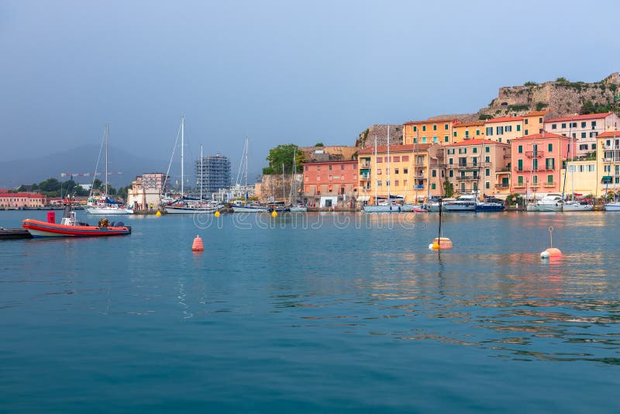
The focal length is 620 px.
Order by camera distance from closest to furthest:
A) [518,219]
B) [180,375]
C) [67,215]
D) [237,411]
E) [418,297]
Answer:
[237,411] → [180,375] → [418,297] → [67,215] → [518,219]

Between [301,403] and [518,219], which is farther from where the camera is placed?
[518,219]

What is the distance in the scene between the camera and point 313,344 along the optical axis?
13094 millimetres

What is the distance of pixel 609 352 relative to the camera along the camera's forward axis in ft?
40.2

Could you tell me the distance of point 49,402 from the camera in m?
9.68

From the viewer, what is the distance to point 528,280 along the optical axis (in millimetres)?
23078

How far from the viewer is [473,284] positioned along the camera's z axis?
21.9 metres

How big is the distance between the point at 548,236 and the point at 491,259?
1752 centimetres

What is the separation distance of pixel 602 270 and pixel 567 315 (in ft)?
36.1

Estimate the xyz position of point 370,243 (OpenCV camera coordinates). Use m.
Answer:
(4.05, 2.48, 41.66)

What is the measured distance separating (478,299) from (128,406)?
1210cm

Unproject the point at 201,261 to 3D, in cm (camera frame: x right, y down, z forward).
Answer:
(-554, 278, 3145)

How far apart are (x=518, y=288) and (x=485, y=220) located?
50623 mm

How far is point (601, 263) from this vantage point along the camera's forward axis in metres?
28.4

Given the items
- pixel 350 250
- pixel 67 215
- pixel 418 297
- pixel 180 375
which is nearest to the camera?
pixel 180 375

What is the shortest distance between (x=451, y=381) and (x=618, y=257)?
79.6 feet

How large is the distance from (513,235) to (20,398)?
4245 centimetres

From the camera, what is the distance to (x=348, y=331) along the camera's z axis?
47.0 feet

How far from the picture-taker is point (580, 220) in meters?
65.6

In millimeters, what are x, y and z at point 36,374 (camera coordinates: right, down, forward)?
(-4929, 3027, 11156)

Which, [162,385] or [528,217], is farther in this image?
[528,217]

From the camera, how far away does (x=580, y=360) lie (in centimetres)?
1168
